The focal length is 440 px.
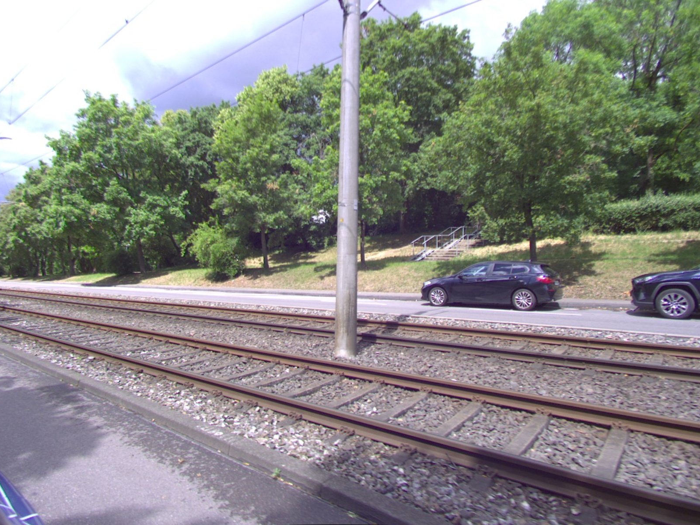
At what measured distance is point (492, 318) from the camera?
1073 centimetres

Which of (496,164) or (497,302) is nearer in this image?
(497,302)

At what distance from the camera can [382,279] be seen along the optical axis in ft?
68.9

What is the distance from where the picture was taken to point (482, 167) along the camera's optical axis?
15.8m

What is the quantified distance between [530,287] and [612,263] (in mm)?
5998

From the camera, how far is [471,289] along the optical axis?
1352 cm

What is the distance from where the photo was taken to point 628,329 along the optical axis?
8.73 metres

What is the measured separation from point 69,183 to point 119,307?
24.4 metres

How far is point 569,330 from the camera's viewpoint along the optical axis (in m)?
8.26

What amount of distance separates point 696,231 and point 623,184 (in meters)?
6.08

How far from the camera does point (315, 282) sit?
23159mm

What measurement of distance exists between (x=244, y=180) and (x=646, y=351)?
22413 millimetres

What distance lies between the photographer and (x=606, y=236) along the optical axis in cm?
2175

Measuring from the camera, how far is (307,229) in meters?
37.3

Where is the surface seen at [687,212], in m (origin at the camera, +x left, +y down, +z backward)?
(-15.11, -2.18, -19.93)

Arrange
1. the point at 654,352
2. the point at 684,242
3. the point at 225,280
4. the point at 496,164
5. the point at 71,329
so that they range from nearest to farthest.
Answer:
the point at 654,352
the point at 71,329
the point at 496,164
the point at 684,242
the point at 225,280

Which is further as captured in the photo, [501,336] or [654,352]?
[501,336]

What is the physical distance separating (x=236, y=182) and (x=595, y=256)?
18.6m

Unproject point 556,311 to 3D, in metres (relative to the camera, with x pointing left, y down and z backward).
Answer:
(-5.68, 1.31, -12.19)

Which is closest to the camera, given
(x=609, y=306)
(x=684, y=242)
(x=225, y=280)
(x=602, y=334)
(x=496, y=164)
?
(x=602, y=334)

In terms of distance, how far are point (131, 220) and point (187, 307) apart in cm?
2108

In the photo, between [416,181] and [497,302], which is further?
[416,181]

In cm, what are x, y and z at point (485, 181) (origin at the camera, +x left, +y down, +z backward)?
(-526, -304, -1706)
